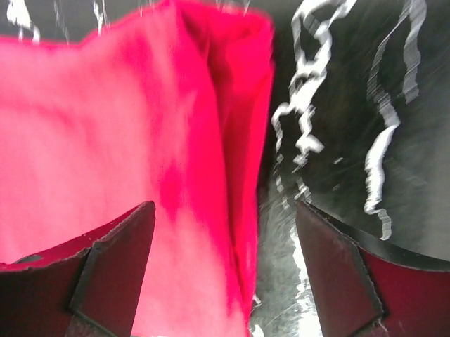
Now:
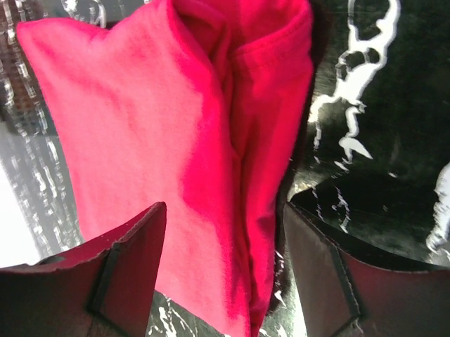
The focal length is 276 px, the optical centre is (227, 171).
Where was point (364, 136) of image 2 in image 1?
[316, 133]
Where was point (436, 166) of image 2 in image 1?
[364, 150]
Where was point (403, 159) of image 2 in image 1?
[343, 148]
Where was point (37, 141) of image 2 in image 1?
out of view
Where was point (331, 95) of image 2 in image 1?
[287, 105]
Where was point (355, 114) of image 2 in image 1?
[307, 118]
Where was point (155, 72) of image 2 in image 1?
[135, 86]
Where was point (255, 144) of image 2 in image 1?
[233, 148]
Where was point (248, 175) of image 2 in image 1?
[227, 175]
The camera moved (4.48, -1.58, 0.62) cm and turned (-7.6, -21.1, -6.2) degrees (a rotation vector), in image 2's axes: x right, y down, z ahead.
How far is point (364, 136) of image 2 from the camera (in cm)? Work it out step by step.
Match in image 1: (316, 133)
Lens distortion: small
Without the rotation = (316, 133) rotated by (7.6, 21.1, 6.2) degrees = (463, 100)
Shift in x = 463 − 364 = 99 px
Pixels from centre = 463 − 227 = 236 px
Depth = (focal length × move right − pixels from centre × move ahead) ÷ shift = (276 × 4.48 − 236 × 0.62) ÷ 99 = (1236.48 − 146.32) ÷ 99 = 1090.16 ÷ 99 = 11.0 cm
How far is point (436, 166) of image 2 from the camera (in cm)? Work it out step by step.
Match in image 1: (364, 150)
Lens distortion: small
Without the rotation = (364, 150) rotated by (7.6, 21.1, 6.2) degrees = (538, 126)
Shift in x = 538 − 436 = 102 px
Pixels from centre = 538 − 227 = 311 px
Depth = (focal length × move right − pixels from centre × move ahead) ÷ shift = (276 × 4.48 − 311 × 0.62) ÷ 102 = (1236.48 − 192.82) ÷ 102 = 1043.66 ÷ 102 = 10.2 cm
